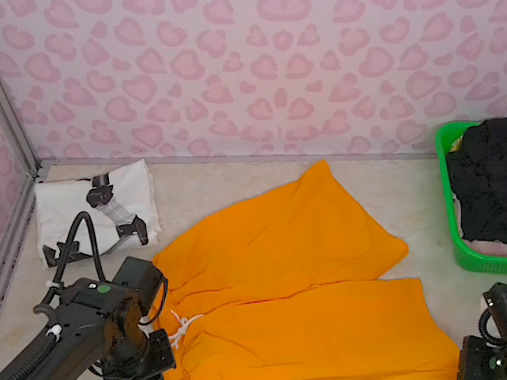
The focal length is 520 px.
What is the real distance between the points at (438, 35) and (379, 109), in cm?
20.3
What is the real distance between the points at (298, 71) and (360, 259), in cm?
41.0
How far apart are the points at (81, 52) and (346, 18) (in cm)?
53.0
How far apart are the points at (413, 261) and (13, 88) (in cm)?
91.5
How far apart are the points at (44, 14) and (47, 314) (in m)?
0.665
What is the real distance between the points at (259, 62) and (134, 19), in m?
0.258
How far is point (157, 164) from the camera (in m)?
1.233
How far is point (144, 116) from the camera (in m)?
1.177
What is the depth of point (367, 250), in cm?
105.2
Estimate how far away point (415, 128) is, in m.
1.209
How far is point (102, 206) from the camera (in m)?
1.118
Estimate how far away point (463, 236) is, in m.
1.018
